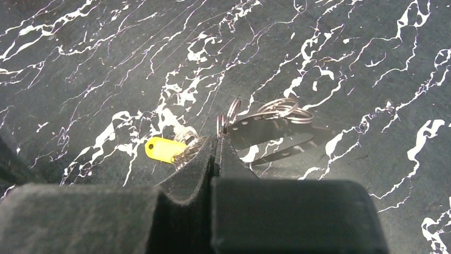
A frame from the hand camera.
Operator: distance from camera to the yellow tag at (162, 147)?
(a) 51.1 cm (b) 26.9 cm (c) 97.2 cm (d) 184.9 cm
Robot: (b)
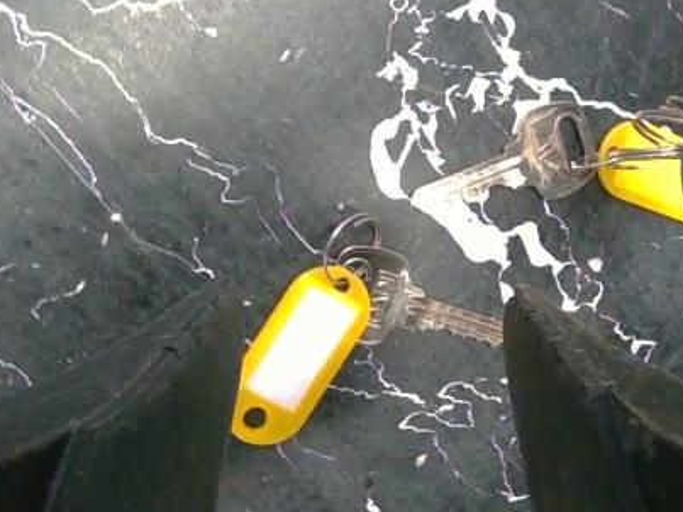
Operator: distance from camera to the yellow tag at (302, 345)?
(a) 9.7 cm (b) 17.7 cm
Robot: (b)
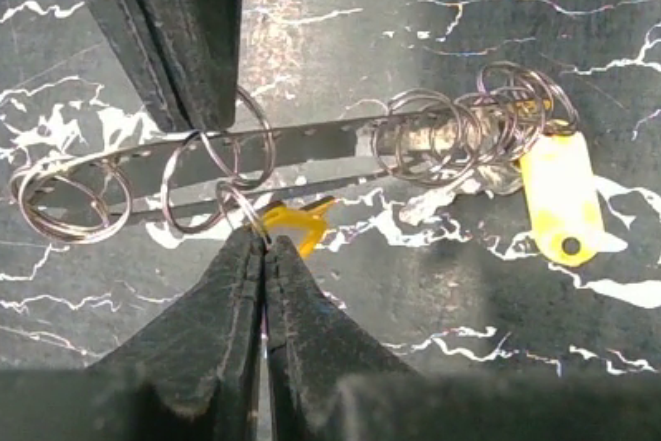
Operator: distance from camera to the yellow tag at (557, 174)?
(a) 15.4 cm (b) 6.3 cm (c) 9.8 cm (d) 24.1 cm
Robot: (d)
